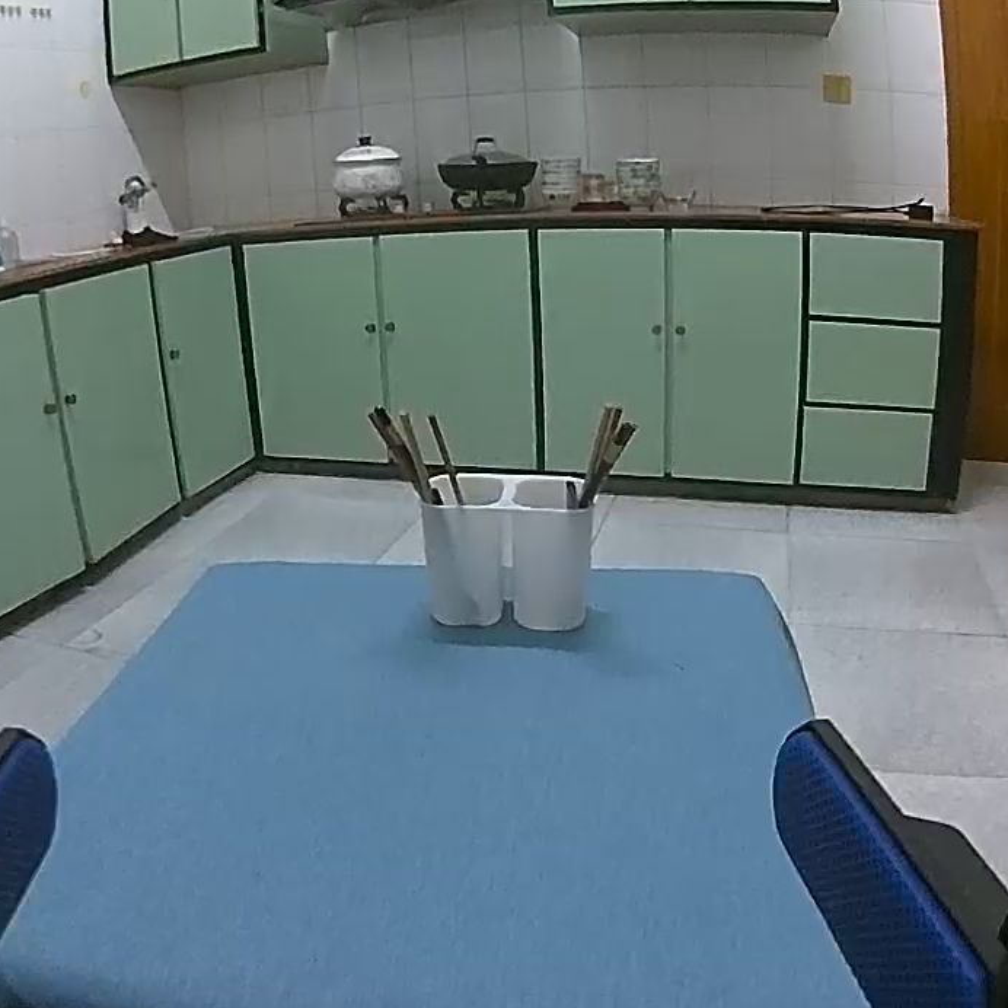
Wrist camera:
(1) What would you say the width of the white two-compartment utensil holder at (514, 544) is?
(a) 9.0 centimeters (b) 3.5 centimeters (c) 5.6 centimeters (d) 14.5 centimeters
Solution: d
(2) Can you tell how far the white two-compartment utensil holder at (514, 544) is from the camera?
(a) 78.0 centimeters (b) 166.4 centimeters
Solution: a
